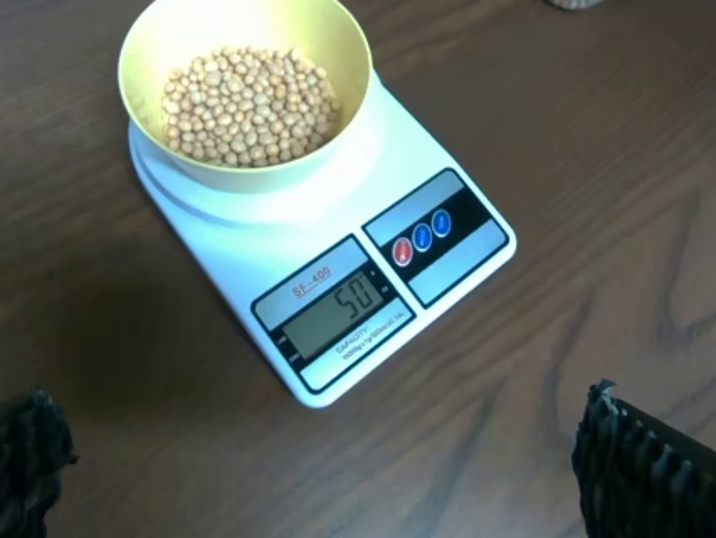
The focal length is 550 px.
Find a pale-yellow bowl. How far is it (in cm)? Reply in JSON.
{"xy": [261, 9], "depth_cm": 29.3}
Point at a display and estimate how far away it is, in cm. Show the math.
Position in the image: (350, 301)
Opposite edges: (294, 344), (373, 286)
Size in pixels = √((373 - 294)² + (344 - 286)²) = 98 px
True size ≈ 5.0 cm
Distance from the camera = focal length × true size / size in pixels = 550 × 5.0 / 98 = 28.1 cm
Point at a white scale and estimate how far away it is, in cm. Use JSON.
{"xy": [343, 258], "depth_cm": 28.6}
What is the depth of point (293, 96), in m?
0.293
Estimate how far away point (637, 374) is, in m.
0.296
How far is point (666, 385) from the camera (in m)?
0.295
